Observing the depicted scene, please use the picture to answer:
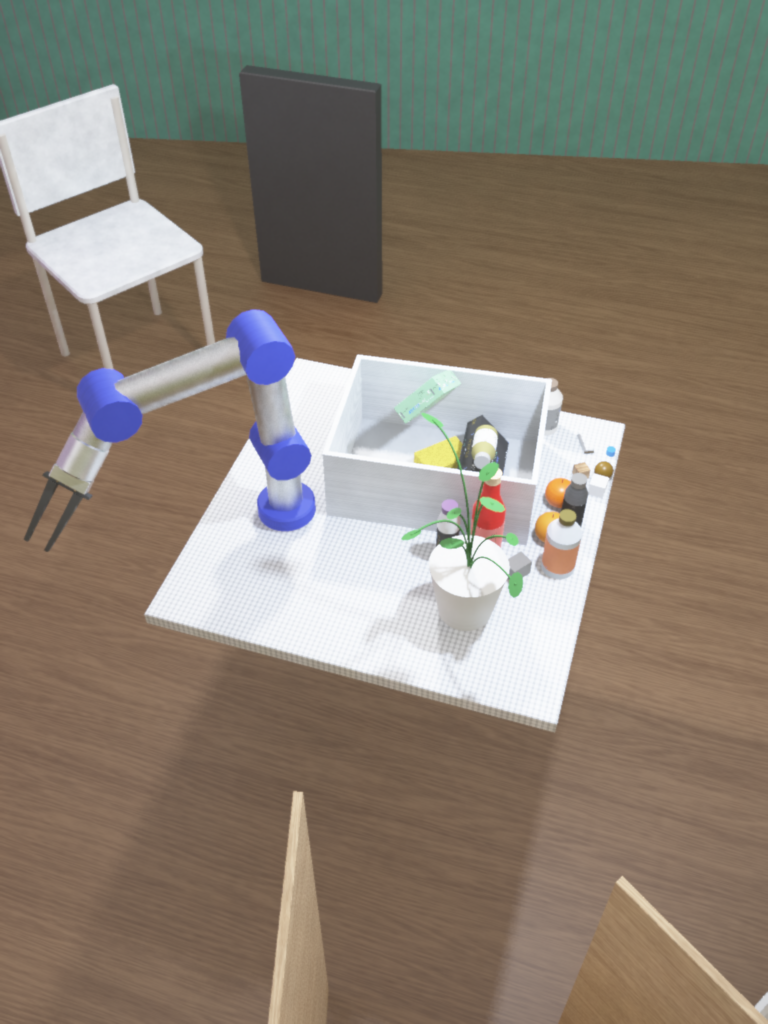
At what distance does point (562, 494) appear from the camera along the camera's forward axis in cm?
197.5

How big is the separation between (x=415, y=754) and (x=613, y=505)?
105.2cm

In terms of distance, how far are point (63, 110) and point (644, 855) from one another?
8.753ft

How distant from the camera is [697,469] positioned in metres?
3.18

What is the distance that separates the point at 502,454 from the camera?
206.5 centimetres

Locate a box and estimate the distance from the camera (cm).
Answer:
(427, 395), 188.6 cm

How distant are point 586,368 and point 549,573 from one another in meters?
1.79

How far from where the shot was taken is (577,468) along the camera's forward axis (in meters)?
2.06

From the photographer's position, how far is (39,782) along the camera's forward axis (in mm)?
2452

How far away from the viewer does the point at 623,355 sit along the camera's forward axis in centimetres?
357.0

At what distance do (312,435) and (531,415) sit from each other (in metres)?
0.47

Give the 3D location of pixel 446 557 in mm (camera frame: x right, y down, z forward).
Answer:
(110, 80, 1764)

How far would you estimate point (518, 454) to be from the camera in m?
2.12

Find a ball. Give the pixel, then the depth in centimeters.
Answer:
[604, 469], 204.0 centimeters

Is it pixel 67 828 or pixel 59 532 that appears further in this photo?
pixel 67 828

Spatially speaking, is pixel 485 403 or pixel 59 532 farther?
pixel 485 403

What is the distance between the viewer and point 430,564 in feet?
5.75

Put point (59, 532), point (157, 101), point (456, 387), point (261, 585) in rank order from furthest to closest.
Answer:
1. point (157, 101)
2. point (456, 387)
3. point (261, 585)
4. point (59, 532)

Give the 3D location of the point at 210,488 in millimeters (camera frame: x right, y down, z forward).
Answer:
(-540, -73, 3129)
